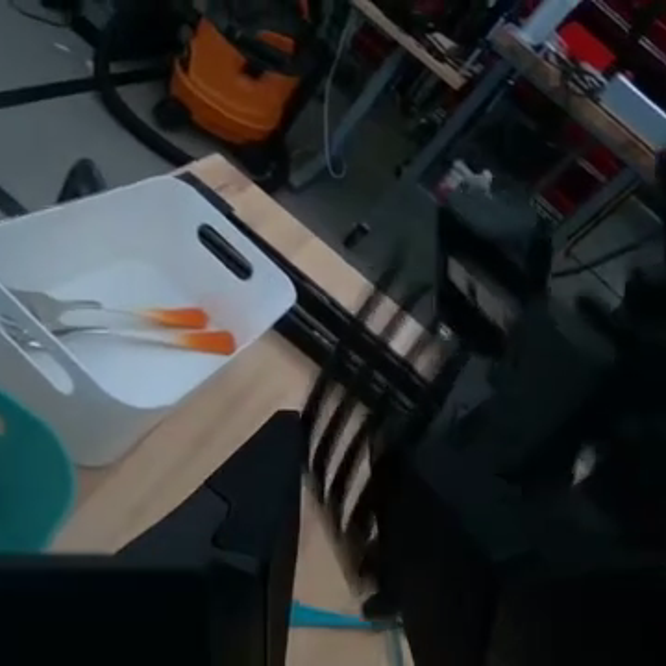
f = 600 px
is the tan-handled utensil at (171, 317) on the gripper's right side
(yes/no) no
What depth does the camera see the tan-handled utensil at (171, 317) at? 45.4 cm
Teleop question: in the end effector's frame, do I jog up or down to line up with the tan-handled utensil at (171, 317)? down
